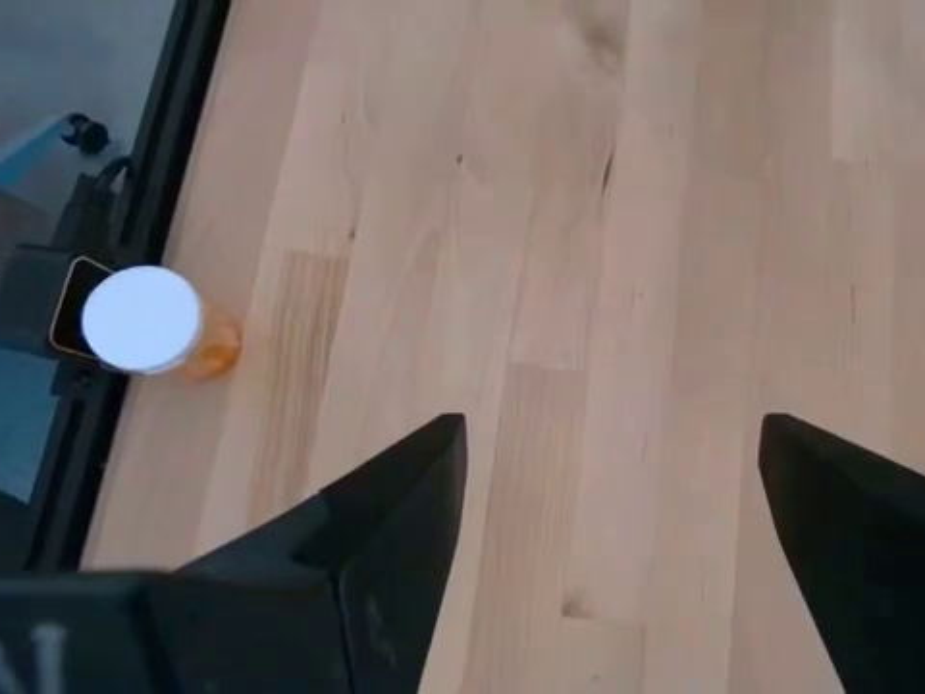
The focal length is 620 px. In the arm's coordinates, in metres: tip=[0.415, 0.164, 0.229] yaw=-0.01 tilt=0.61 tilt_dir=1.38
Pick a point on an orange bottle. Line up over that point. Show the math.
Orange bottle: pixel (157, 330)
Going straight down, the gripper lands at: (517, 479)
Gap right in the picture ≈ -0.160 m
Gap up in the picture ≈ 0.057 m
Picture right, in the arm's axes = (cos(yaw), sin(yaw)) = (cos(-0.01), sin(-0.01)) = (1.000, -0.010)
Picture up, in the arm's axes = (-sin(yaw), cos(yaw)) = (0.010, 1.000)
Move = gap right * picture right + gap up * picture up = -0.160 * (1.000, -0.010) + 0.057 * (0.010, 1.000) = (-0.159, 0.059) m
Target = tip + move = (0.415, 0.164) + (-0.159, 0.059) = (0.256, 0.223) m
Length of the move = sqrt((-0.159)^2 + 0.059^2) = 0.170 m
Lined up before the move (within 0.02 m)? 0.170 >= 0.02, so no
